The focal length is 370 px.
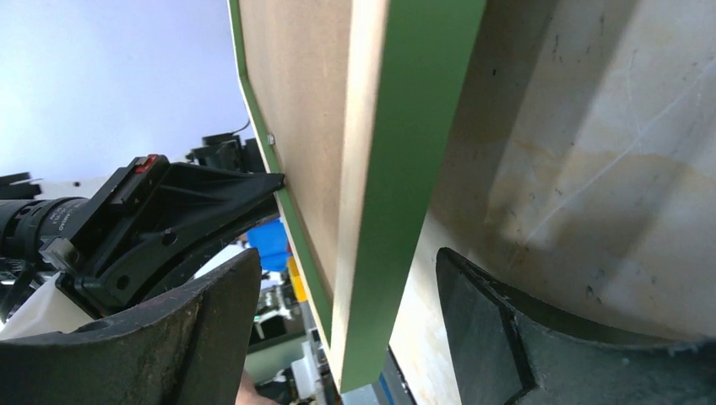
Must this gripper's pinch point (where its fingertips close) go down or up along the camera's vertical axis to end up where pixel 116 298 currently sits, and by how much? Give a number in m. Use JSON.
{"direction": "down", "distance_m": 0.029}

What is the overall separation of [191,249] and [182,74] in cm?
67.4

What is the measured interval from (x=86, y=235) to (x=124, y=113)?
70.5 centimetres

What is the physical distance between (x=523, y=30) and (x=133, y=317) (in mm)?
115

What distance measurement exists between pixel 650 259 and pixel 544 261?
0.105 ft

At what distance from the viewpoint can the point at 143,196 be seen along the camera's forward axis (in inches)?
8.91

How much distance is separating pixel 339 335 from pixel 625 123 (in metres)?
0.11

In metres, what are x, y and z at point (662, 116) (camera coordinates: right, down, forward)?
(0.057, -0.016, 0.067)

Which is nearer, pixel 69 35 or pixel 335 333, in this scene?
pixel 335 333

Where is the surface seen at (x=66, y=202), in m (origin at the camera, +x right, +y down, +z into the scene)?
(-0.189, -0.002, 0.233)

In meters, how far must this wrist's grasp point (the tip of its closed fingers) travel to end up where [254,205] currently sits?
0.12

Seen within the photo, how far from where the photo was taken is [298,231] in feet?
0.74

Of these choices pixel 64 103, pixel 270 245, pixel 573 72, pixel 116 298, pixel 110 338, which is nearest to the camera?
pixel 110 338

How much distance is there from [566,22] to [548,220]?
1.98 inches

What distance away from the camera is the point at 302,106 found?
0.628ft

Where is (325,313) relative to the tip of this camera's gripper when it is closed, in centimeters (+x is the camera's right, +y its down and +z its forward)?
(-1.2, 3.3, 3.2)

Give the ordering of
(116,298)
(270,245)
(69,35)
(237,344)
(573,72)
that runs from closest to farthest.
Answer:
1. (573,72)
2. (237,344)
3. (116,298)
4. (69,35)
5. (270,245)

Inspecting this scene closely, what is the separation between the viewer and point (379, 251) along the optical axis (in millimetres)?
104

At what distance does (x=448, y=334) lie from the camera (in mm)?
128

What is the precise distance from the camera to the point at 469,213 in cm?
13.9

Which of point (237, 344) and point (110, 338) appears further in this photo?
point (237, 344)

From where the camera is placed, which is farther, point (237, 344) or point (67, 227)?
point (67, 227)

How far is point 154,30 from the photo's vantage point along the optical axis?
697 millimetres

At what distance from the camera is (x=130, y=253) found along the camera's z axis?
19.6 centimetres

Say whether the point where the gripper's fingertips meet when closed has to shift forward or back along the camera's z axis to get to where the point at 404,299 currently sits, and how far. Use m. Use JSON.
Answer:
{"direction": "forward", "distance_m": 0.094}

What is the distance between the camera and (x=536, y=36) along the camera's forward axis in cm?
8.9

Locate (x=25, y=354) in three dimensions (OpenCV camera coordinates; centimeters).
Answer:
(-4.0, 1.8, 4.3)
